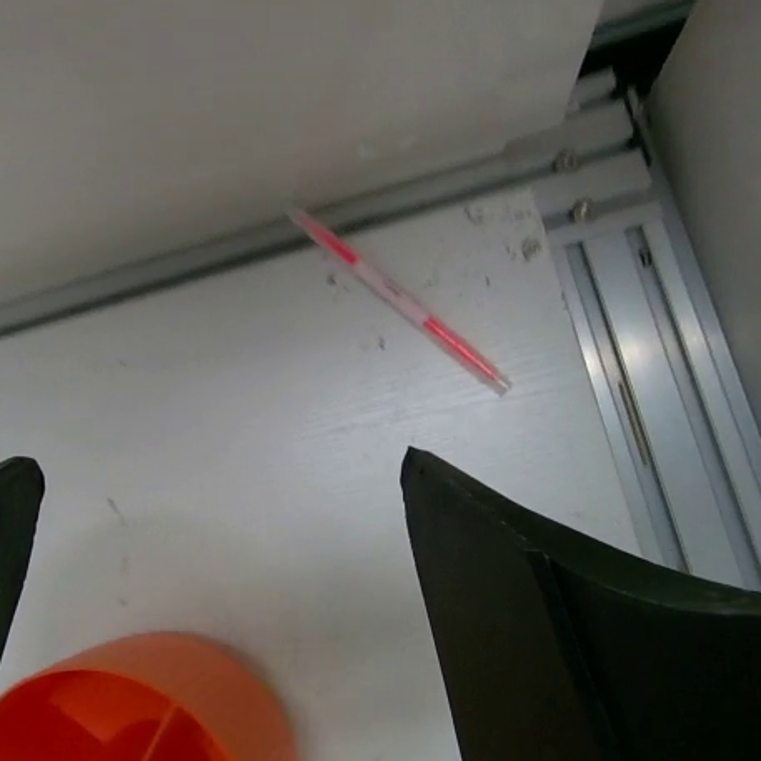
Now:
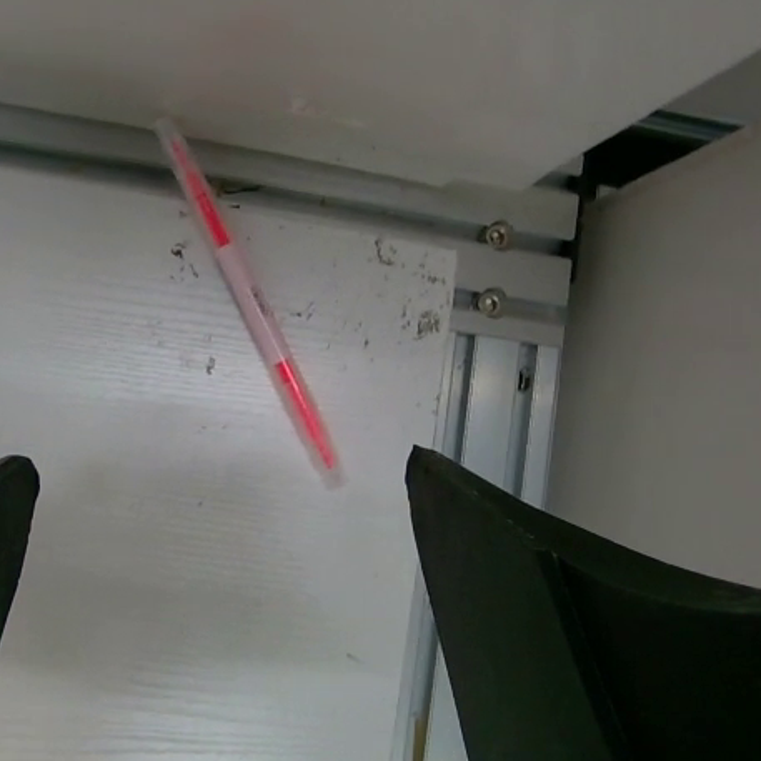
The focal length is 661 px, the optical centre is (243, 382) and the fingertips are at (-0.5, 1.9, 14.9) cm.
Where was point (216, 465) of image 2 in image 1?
[413, 408]
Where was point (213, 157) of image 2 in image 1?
[333, 214]
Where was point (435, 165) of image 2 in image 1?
[484, 139]
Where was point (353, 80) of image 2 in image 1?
[388, 120]
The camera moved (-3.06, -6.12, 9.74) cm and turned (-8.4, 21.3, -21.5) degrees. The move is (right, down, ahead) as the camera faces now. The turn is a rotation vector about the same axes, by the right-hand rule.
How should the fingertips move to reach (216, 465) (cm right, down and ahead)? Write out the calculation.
In image 1: (413, 408)
Lens distortion: small
Corrected for the turn = (413, 408) rotated by (8.4, -21.3, 21.5) degrees = (166, 326)
Parallax in y = 326 - 465 = -139 px
Pixels from centre = 326 - 382 = -56 px
Depth = (focal length × move down - pixels from centre × move ahead) / parallax = (661 × (-6.12) - (-56) × 9.74) / (-139) = (-4045.32 - (-545.44)) / (-139) = -3499.88 / (-139) = 25.2 cm
Right of the camera = (x - centre x) × depth / focal length = (216 - 243) × 25.2 / 661 = -1.0 cm
Down from the camera = (y - centre y) × depth / focal length = (465 - 382) × 25.2 / 661 = 3.2 cm
Offset = (right, down, depth) - fingertips = (-1.0, 3.2, 25.2) - (-0.5, 1.9, 14.9) = (-0.5, 1.3, 10.3) cm
Would closing now pinch that exact spot? no
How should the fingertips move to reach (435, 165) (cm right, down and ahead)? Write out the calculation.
In image 1: (484, 139)
Lens distortion: small
Corrected for the turn = (484, 139) rotated by (8.4, -21.3, 21.5) degrees = (326, 110)
Parallax in x = 326 - 435 = -109 px
Pixels from centre = 326 - 243 = 83 px
Depth = (focal length × move right - pixels from centre × move ahead) / parallax = (661 × (-3.06) - 83 × 9.74) / (-109) = (-2022.66 - 808.42) / (-109) = -2831.08 / (-109) = 26.0 cm
Right of the camera = (x - centre x) × depth / focal length = (435 - 243) × 26.0 / 661 = 7.6 cm
Down from the camera = (y - centre y) × depth / focal length = (165 - 382) × 26.0 / 661 = -8.5 cm
Offset = (right, down, depth) - fingertips = (7.6, -8.5, 26.0) - (-0.5, 1.9, 14.9) = (8.1, -10.4, 11.1) cm
Would closing now pinch that exact spot? no
